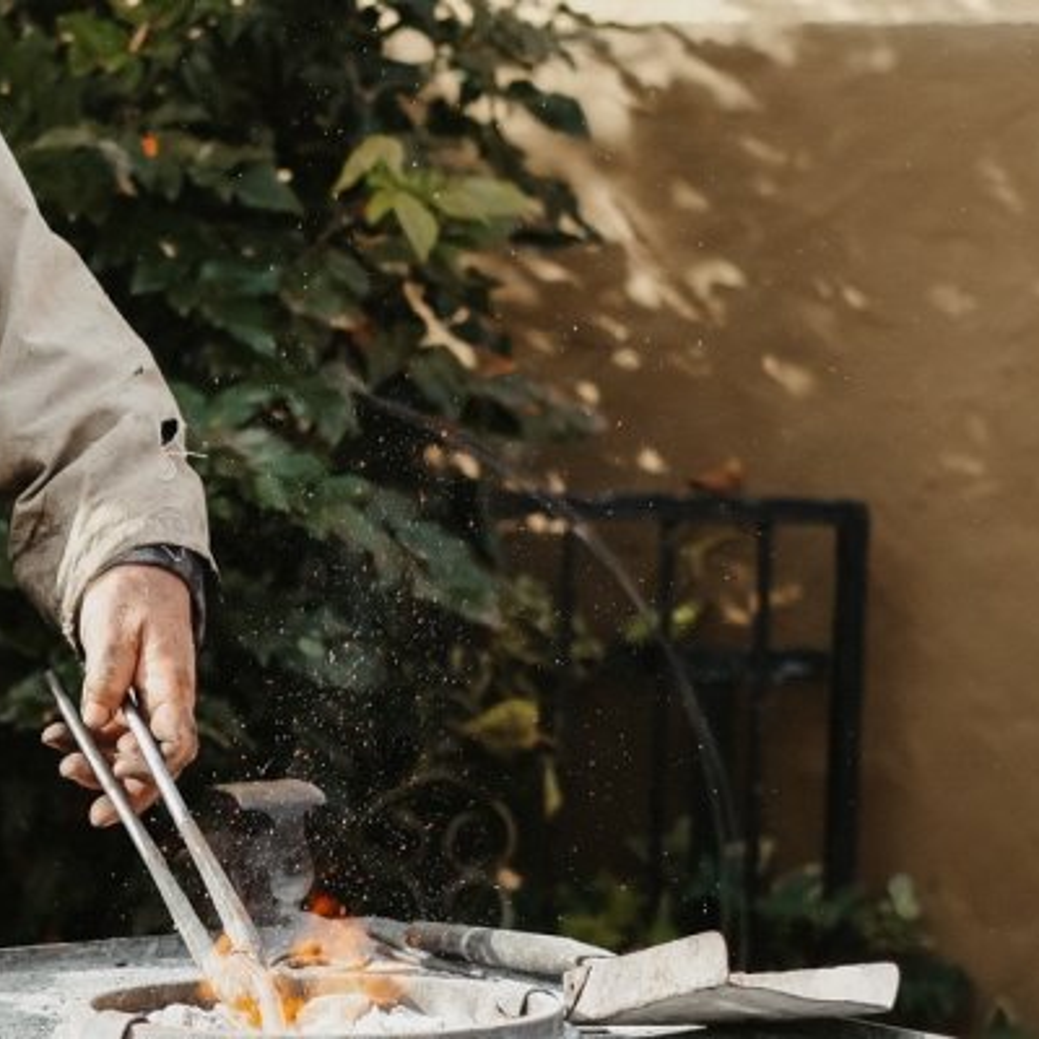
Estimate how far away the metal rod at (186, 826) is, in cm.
279.9
